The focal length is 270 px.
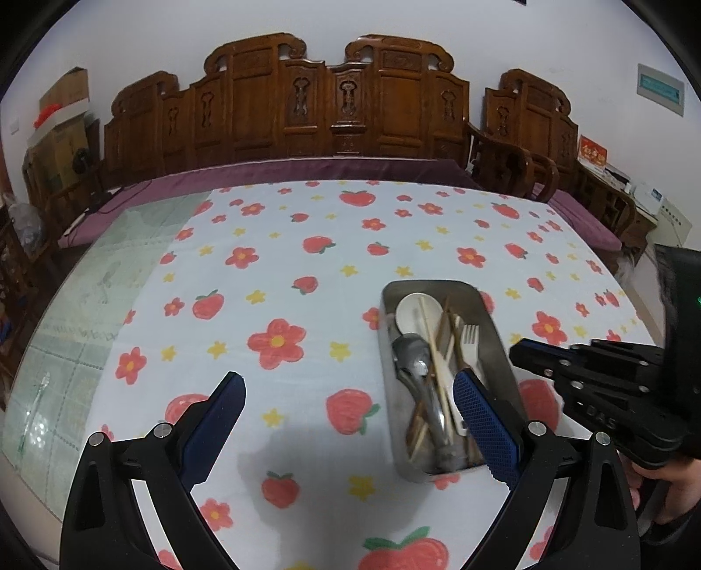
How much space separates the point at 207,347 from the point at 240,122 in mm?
1222

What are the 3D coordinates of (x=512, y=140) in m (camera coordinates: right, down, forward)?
(0.876, -0.852, 1.071)

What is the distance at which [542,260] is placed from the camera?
0.445 metres

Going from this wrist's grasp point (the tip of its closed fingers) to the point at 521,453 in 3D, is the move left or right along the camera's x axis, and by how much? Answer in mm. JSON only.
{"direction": "right", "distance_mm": 53}

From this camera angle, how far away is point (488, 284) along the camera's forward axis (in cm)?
38.6

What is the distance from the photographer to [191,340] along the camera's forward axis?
0.299 metres

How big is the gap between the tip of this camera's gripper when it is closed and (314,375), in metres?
0.160

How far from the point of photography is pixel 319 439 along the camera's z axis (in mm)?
230

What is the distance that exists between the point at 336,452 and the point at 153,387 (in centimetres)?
22.9

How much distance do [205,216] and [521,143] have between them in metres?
1.524

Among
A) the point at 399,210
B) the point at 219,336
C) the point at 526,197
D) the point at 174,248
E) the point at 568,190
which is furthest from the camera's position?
the point at 568,190

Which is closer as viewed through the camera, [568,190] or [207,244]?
[207,244]

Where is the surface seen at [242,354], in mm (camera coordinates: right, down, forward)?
(-124, 65, 291)

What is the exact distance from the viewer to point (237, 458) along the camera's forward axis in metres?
0.208

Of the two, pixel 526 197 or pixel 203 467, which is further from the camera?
pixel 526 197

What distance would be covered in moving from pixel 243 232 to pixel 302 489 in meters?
0.432

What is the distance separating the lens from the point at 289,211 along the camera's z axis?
1.701 feet

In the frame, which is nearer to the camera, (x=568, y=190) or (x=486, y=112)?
(x=486, y=112)

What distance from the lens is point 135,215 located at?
1.846ft

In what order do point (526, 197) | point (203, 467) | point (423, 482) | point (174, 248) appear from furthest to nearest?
point (526, 197), point (174, 248), point (423, 482), point (203, 467)

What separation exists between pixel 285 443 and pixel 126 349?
10.49 inches

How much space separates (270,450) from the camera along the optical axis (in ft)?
0.716

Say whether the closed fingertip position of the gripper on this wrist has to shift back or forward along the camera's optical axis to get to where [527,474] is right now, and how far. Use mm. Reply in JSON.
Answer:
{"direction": "back", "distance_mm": 83}

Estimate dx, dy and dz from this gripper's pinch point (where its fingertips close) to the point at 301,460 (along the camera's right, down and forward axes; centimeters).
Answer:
(-4.4, 11.5, 8.3)

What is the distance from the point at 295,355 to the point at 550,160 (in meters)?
1.013

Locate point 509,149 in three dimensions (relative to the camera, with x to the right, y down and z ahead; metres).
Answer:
(0.568, -0.530, 0.730)

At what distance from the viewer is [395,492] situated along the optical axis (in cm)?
19.4
